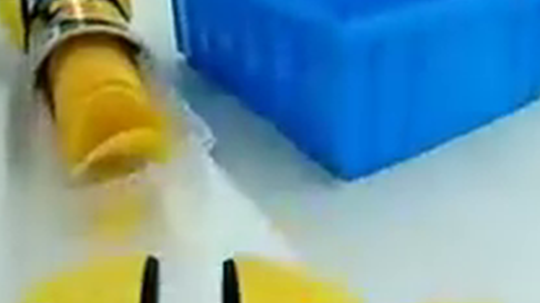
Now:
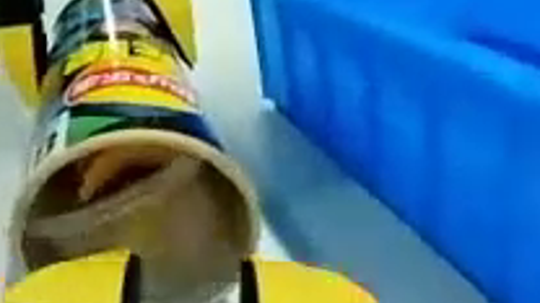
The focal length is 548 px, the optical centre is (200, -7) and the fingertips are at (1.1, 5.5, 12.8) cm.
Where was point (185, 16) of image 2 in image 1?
out of view
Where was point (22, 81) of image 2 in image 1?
[14, 29]
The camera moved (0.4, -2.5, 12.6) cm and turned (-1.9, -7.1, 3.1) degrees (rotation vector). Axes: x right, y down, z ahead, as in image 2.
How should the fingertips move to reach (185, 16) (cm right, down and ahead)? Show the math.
Match in image 1: out of view, so can't triangulate
Depth by eye ~ 26.6 cm
Right of the camera = (x - centre x) * depth / focal length = (185 - 200) * 26.6 / 548 = -0.7 cm
Down from the camera = (y - centre y) * depth / focal length = (16 - (-7)) * 26.6 / 548 = 1.1 cm
Offset = (right, down, depth) - fingertips = (-0.7, 1.1, 26.6) - (1.1, 5.5, 12.8) = (-1.8, -4.4, 13.8) cm
If I closed now, would that point be between the fingertips? no
